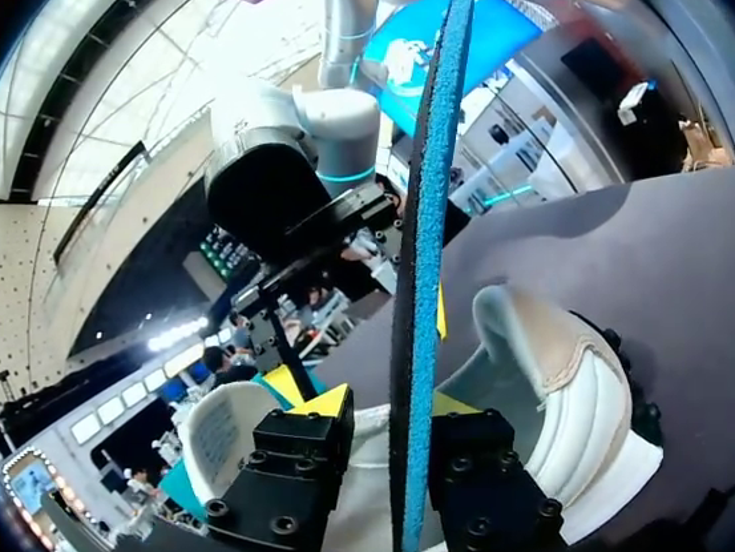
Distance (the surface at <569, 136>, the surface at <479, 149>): 2451 millimeters
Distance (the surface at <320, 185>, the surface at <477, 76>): 1464 millimeters
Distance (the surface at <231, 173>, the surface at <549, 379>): 168 millimeters
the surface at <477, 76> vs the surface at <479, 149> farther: The surface at <479, 149>
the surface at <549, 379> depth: 68 millimeters
